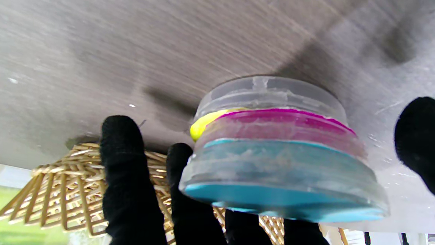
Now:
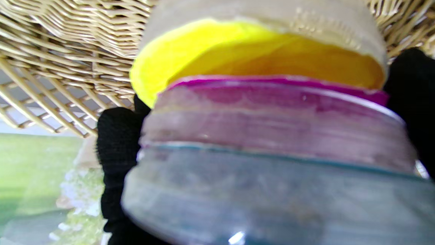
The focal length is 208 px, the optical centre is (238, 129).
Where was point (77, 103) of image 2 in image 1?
hidden
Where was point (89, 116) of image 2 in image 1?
hidden
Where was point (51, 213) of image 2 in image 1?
out of view
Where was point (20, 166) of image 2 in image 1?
hidden
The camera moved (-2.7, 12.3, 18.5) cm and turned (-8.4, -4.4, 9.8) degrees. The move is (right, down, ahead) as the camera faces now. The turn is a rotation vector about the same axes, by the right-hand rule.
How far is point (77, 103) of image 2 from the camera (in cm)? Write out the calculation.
In image 1: hidden, so can't triangulate
Depth ≈ 14.5 cm
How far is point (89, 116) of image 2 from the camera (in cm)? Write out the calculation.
In image 1: hidden, so can't triangulate
Depth ≈ 15.2 cm
